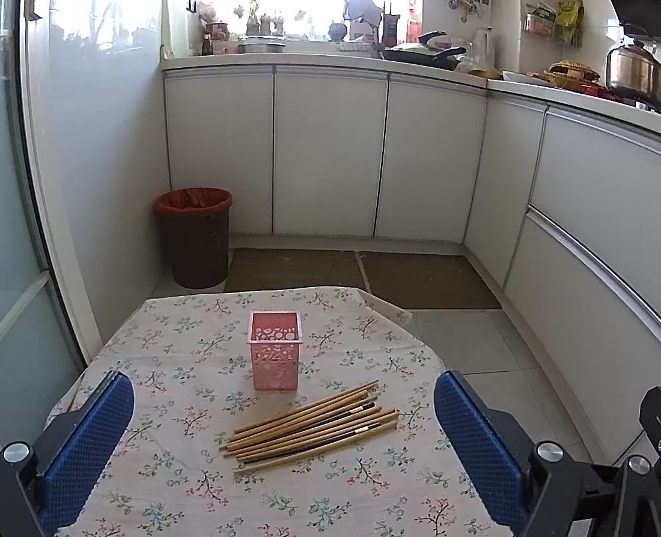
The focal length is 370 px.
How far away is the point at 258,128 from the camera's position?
1243mm

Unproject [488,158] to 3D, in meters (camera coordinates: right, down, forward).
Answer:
(0.615, -0.416, 1.293)

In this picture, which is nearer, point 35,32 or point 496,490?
point 496,490

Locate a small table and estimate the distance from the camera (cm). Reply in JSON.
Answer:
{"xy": [178, 534], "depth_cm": 31.8}

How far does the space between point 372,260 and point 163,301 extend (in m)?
0.949

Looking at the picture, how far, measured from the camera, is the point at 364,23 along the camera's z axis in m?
1.470

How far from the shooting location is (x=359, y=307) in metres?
0.739

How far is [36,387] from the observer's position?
0.405 metres

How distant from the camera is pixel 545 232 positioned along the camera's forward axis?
3.158ft

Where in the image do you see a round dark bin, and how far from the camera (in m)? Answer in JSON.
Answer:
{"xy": [194, 235], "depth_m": 1.124}

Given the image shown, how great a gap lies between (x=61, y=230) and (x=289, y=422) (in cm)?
45.9

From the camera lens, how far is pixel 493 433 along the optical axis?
82 millimetres

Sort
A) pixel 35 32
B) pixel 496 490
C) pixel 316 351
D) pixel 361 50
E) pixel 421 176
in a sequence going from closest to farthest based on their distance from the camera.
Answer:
1. pixel 496 490
2. pixel 35 32
3. pixel 316 351
4. pixel 421 176
5. pixel 361 50

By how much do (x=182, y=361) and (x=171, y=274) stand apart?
81.4 centimetres

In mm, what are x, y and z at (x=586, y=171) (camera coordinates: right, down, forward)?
(664, -245, 762)

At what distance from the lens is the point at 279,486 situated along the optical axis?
402mm

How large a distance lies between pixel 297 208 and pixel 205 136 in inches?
17.52

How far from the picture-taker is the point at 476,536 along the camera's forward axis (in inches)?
13.52

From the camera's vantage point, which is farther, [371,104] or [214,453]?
[371,104]

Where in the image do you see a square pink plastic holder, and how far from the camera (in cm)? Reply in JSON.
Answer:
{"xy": [276, 351], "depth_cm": 51.0}
